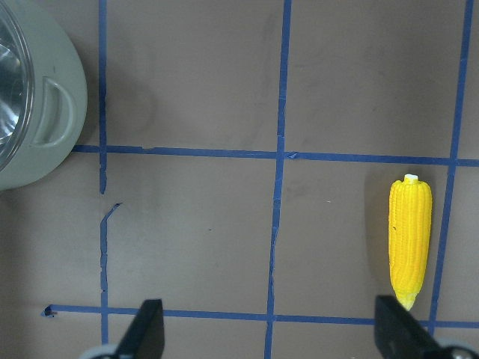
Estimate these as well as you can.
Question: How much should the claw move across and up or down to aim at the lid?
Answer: left by 297 millimeters; up by 130 millimeters

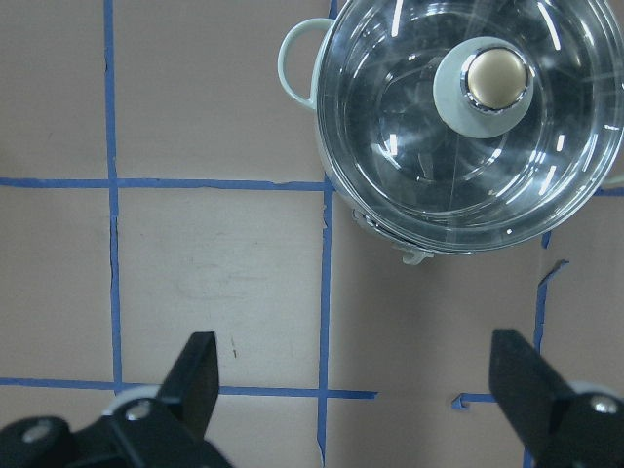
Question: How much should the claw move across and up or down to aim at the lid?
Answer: right by 86 millimeters; up by 85 millimeters

